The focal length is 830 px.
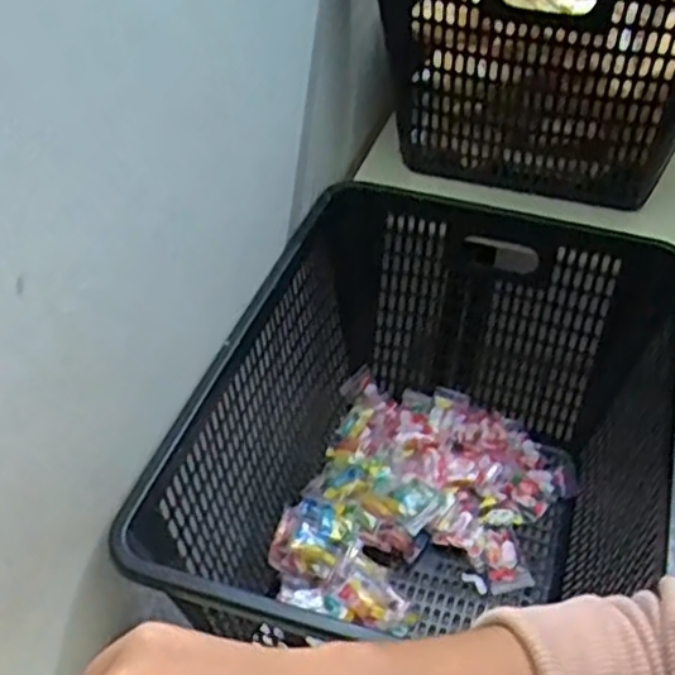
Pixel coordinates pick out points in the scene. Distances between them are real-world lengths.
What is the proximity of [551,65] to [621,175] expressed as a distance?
0.17 m

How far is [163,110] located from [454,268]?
19.72 inches

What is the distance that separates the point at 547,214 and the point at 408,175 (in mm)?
196

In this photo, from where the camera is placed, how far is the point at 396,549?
0.97m

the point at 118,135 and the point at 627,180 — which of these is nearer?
the point at 118,135

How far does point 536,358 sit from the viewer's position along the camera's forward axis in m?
1.07

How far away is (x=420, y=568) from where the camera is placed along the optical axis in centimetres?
97.4

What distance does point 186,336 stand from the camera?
71.2 cm

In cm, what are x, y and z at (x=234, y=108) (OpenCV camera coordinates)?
(-9.1, -20.4, 75.5)

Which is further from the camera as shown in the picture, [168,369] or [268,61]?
[268,61]

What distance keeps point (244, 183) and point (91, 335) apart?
25.8 centimetres

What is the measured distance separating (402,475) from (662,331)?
362mm

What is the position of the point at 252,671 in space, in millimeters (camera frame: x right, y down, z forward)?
(-26, 103, 252)

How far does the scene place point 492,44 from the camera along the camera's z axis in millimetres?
899

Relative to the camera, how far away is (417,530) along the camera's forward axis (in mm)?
988

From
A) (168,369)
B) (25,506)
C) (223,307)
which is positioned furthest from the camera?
(223,307)

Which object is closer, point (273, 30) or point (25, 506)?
point (25, 506)

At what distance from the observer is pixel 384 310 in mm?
1094

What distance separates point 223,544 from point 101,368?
27.9cm

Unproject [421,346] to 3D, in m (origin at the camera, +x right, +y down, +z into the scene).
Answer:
(0.113, 0.013, 1.113)

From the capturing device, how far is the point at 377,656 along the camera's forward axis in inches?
10.77

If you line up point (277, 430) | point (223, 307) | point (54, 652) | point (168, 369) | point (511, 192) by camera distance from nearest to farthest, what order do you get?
point (54, 652) → point (168, 369) → point (223, 307) → point (277, 430) → point (511, 192)

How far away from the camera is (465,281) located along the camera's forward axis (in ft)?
3.42
